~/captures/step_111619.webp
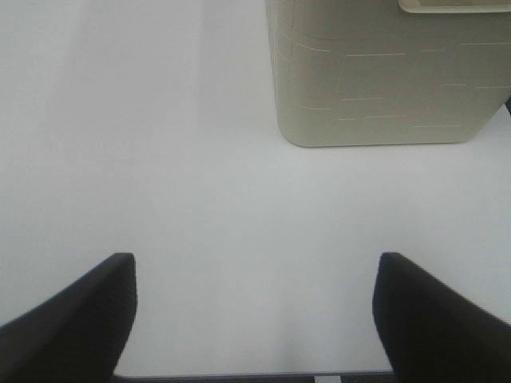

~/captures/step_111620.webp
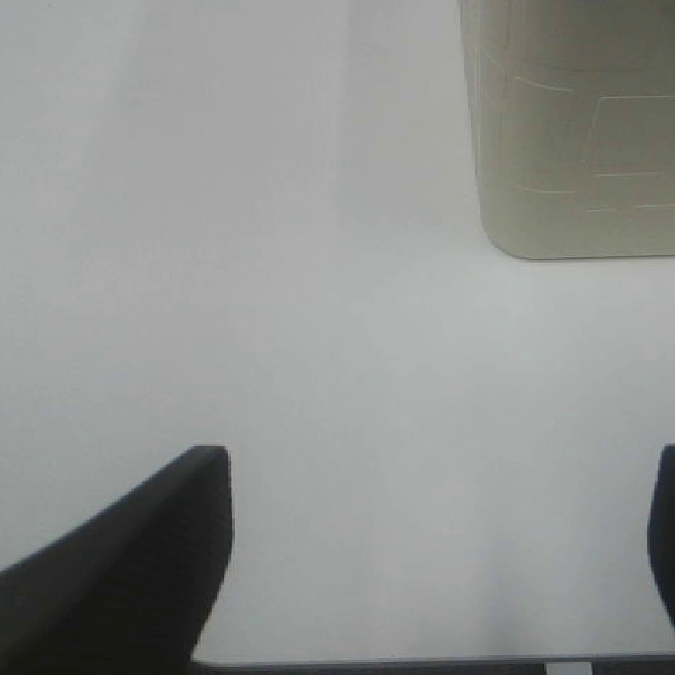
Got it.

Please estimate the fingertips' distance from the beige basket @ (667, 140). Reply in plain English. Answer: About 25.8 cm from the beige basket @ (667, 140).
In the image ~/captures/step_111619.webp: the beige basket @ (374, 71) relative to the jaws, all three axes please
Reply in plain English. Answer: Shift 10.0 cm to the right, 3.7 cm up and 22.6 cm forward.
